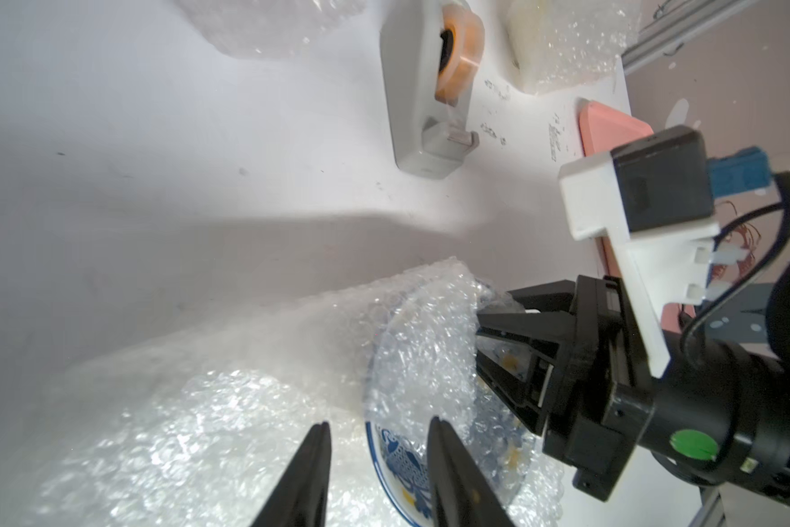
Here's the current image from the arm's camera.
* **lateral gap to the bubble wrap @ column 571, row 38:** 17 cm right.
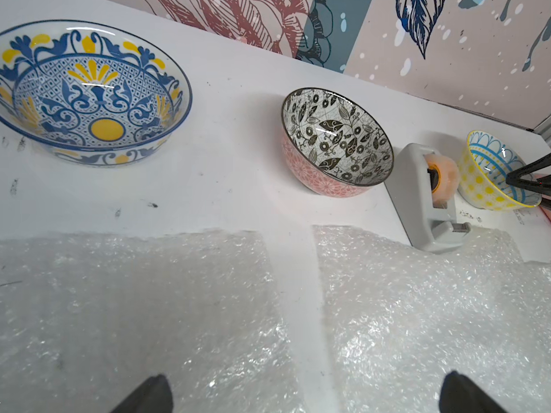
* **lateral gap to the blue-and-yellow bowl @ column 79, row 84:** 18 cm left.
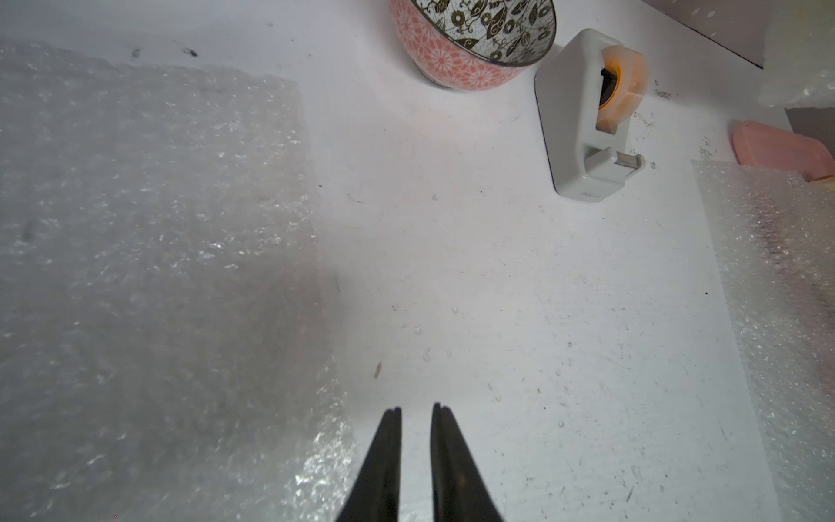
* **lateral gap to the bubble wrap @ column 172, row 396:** 10 cm left.
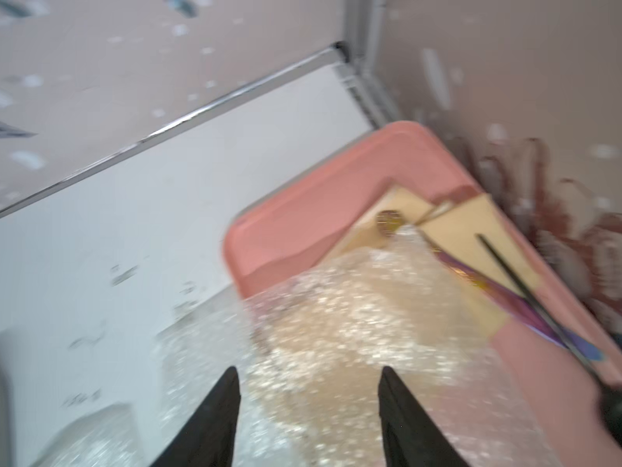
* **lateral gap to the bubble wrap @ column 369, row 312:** 6 cm right.
